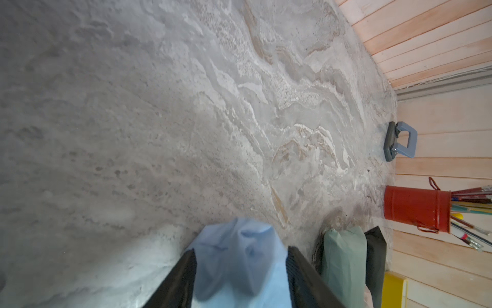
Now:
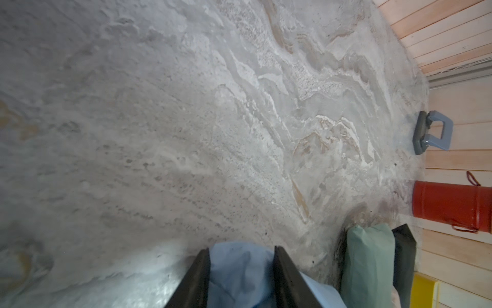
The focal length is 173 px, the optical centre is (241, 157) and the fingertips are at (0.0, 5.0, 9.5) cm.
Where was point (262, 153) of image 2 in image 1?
[241, 160]
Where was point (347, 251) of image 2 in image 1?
[324, 254]
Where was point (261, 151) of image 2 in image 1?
[240, 158]
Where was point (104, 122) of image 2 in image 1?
[72, 127]
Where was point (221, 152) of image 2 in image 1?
[200, 160]
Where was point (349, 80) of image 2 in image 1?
[326, 91]
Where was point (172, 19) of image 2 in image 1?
[149, 25]
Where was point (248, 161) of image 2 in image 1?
[227, 168]
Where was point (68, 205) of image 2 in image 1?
[26, 216]
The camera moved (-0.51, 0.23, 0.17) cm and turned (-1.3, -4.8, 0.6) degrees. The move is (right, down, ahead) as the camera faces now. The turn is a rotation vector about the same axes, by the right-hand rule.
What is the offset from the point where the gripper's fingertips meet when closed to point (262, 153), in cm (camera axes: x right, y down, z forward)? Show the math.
Match in image 1: (241, 160)
Lens distortion: small
Without the rotation = (241, 160) rotated by (1.3, 4.8, -0.6) degrees = (256, 156)
Disparity in x = 256 - 262 = -6 px, too small to triangulate
Estimated depth: about 14.8 cm
Right of the camera = (x - centre x) * depth / focal length = (262 - 241) * 14.8 / 173 = 1.8 cm
Down from the camera = (y - centre y) * depth / focal length = (153 - 157) * 14.8 / 173 = -0.3 cm
From the fingertips = (right, down, depth) - fingertips = (1.8, -0.3, 14.8) - (0.0, 5.0, 9.5) = (1.8, -5.3, 5.3) cm
Would the fingertips close on that exact spot? no
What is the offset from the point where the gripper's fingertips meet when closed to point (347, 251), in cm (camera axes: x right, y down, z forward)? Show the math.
Match in image 1: (324, 254)
Lens distortion: small
Without the rotation = (324, 254) rotated by (1.3, 4.8, -0.6) degrees = (342, 252)
Disparity in x = 342 - 347 = -5 px, too small to triangulate
Estimated depth: about 21.8 cm
Right of the camera: about 13.4 cm
Down from the camera: about 11.1 cm
From the fingertips = (right, down, depth) - fingertips = (13.4, 11.1, 21.8) - (0.0, 5.0, 9.5) = (13.4, 6.1, 12.3) cm
Would the fingertips close on that exact spot? no
